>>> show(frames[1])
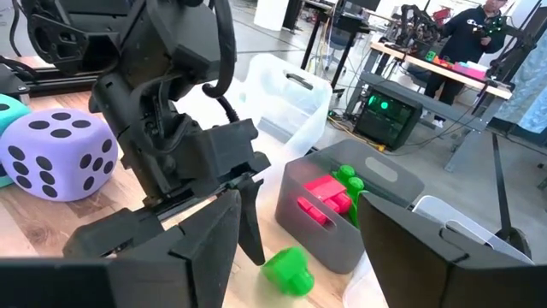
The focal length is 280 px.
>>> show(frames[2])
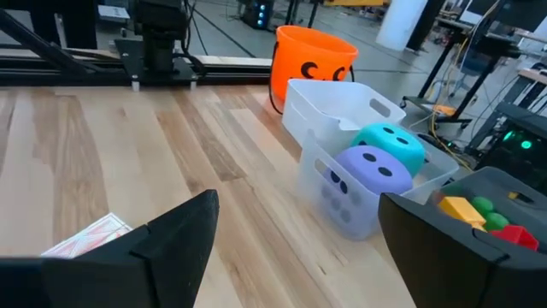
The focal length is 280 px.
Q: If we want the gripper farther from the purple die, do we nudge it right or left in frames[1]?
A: Right.
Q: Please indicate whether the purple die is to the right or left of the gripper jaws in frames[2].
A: Right.
